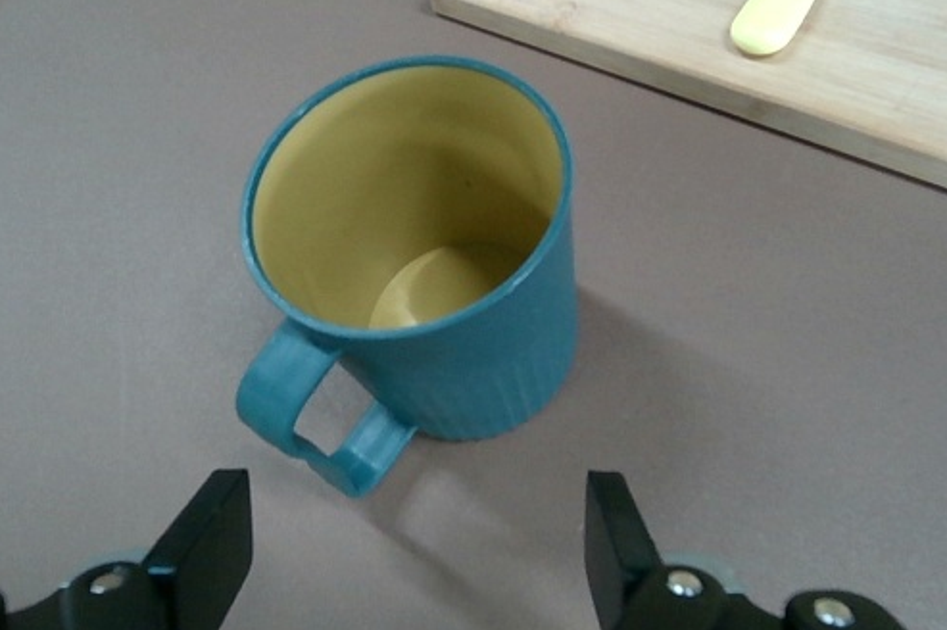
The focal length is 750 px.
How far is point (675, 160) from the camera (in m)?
0.28
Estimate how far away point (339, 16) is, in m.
0.36
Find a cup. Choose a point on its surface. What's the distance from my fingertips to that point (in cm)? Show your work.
Where the fingertips would meet: pixel (416, 528), depth: about 16.4 cm
Cup: pixel (408, 200), depth: about 24.8 cm
Forward = object depth - fingertip depth = 24.8 - 16.4 = 8.4 cm
Right of the fingertips: about -0.8 cm
Down from the fingertips: about -7.7 cm
Straight-line distance = sqrt(forward^2 + right^2 + down^2) = sqrt(8.4^2 + (-0.8)^2 + (-7.7)^2) = 11.4 cm
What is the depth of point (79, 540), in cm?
25.1
